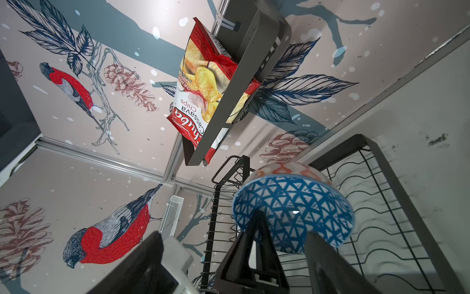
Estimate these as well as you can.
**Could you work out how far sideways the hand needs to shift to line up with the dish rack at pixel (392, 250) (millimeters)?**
286 mm right

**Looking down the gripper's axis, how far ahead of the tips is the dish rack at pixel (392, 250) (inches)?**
5.0 in

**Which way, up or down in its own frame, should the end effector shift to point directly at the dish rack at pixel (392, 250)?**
down

